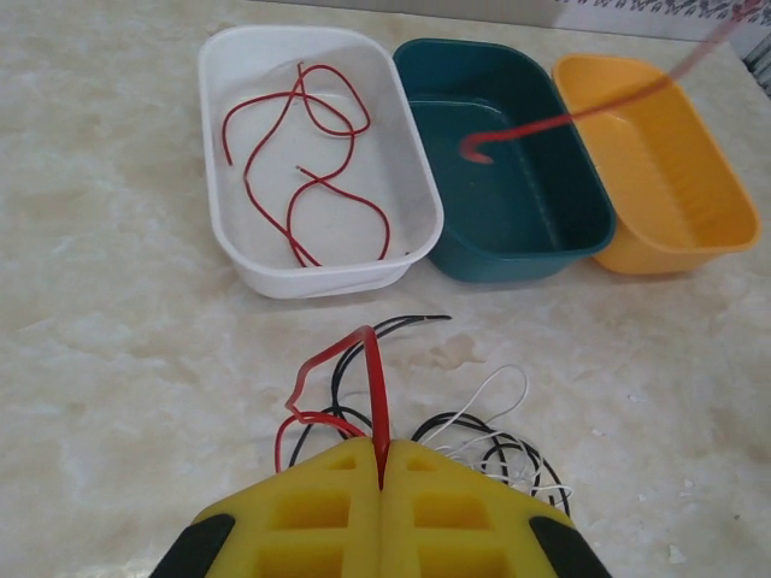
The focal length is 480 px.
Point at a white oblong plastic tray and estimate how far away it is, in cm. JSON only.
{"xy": [245, 60], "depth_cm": 41.5}
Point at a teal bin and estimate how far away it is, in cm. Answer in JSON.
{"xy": [528, 213], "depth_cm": 45.8}
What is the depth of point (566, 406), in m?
0.38
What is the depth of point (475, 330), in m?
0.39
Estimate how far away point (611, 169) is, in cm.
51.6
